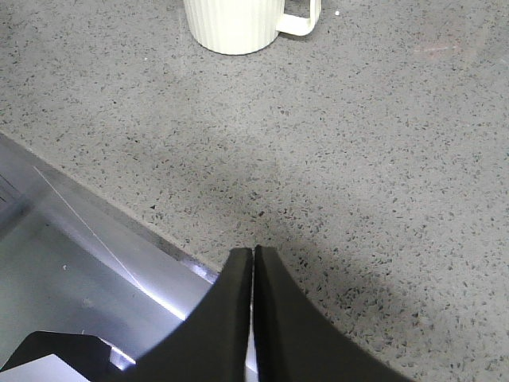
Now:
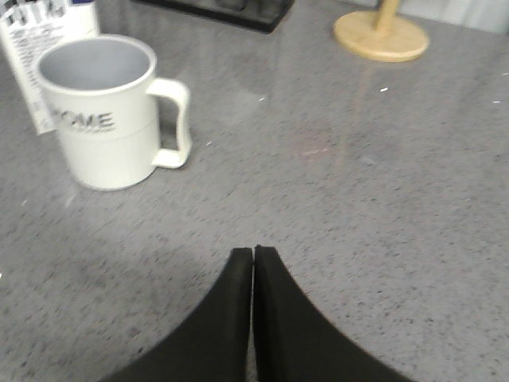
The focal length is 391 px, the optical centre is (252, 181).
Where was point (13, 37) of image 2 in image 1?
out of view
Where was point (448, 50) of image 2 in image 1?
out of view
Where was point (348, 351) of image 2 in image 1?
on the gripper
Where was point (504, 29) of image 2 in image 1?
out of view
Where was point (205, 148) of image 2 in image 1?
[334, 18]
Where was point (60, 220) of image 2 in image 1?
[181, 81]
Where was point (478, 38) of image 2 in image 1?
out of view
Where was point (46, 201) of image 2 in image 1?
[166, 61]
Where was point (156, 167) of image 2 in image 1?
[279, 33]
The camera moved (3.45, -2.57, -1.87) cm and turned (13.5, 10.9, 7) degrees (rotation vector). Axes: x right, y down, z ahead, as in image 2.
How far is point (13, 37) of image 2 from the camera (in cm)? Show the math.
In image 1: out of view, so can't triangulate
Estimated depth ≈ 31.2 cm
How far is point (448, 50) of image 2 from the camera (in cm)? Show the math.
In image 1: out of view, so can't triangulate
Estimated depth ≈ 56.3 cm
